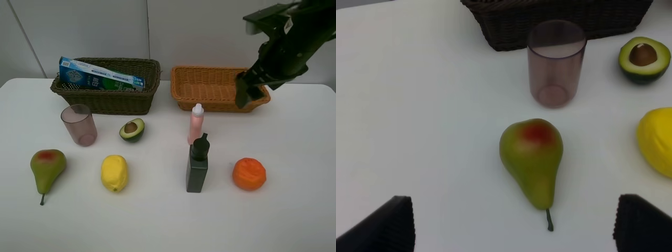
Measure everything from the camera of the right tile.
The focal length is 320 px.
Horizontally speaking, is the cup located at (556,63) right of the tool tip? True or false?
True
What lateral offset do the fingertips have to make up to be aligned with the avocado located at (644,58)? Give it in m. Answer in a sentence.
The left/right displacement of the avocado located at (644,58) relative to the tool tip is 0.176 m right.
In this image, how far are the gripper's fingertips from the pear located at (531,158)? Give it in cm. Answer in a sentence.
The gap from the gripper tips to the pear located at (531,158) is around 21.1 cm.
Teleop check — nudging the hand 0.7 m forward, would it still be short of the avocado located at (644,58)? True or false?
False
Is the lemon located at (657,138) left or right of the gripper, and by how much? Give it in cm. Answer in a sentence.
The horizontal offset in the image from the tool tip to the lemon located at (657,138) is 15.9 cm right.
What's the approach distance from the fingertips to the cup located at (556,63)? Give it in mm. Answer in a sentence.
The approach-axis offset between the TCP and the cup located at (556,63) is 252 mm.
